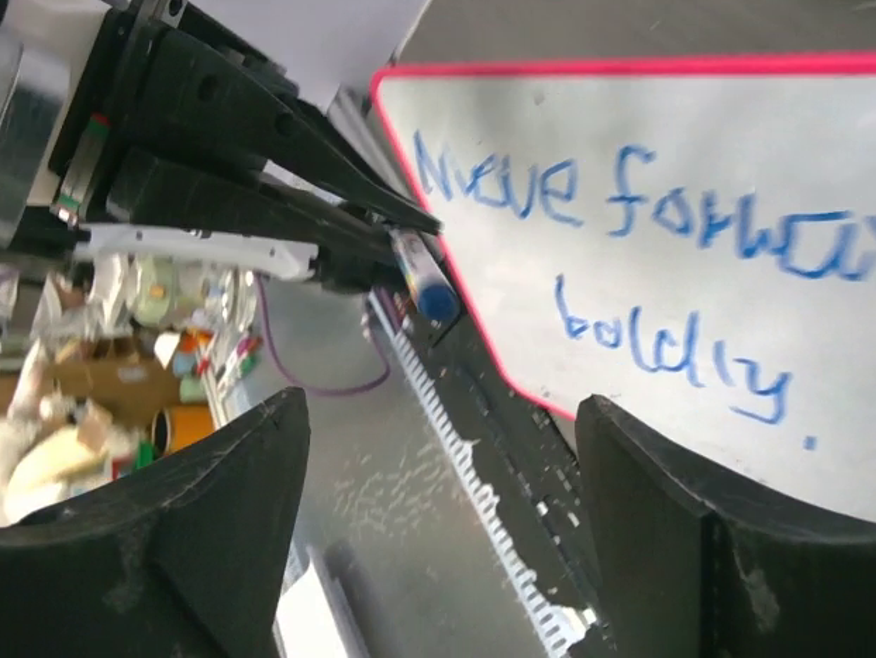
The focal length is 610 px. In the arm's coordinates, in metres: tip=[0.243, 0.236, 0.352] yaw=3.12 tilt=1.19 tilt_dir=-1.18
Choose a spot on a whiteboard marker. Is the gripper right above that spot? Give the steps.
Whiteboard marker: pixel (418, 255)
Where the gripper would land: (765, 409)
Error right in the picture ≈ -0.070 m
Error up in the picture ≈ 0.060 m
Picture right, in the arm's axes = (cos(yaw), sin(yaw)) = (cos(3.12), sin(3.12)) = (-1.000, 0.022)
Picture up, in the arm's axes = (-sin(yaw), cos(yaw)) = (-0.022, -1.000)
Move = error right × picture right + error up × picture up = -0.070 × (-1.000, 0.022) + 0.060 × (-0.022, -1.000) = (0.069, -0.062) m
Target = tip + move = (0.243, 0.236) + (0.069, -0.062) = (0.312, 0.174) m
Length of the move = √(0.069² + (-0.062)²) = 0.093 m
Lined up (within 0.02 m)? 0.093 ≥ 0.02, so no
